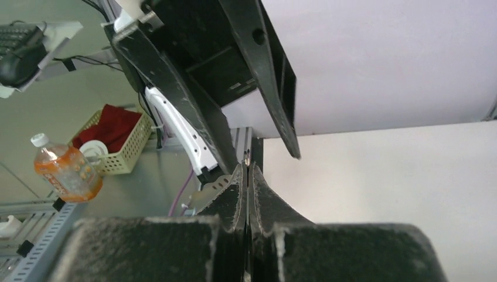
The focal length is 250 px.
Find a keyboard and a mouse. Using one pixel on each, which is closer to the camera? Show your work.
Keyboard: pixel (19, 35), depth ≈ 51.7 cm
Mouse: pixel (19, 61), depth ≈ 44.1 cm
Depths: 44.1 < 51.7
Closer: mouse
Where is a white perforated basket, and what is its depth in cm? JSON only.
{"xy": [118, 163], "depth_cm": 70.2}
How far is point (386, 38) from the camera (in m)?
0.63
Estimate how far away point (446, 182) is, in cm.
56.5
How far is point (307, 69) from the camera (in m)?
0.69
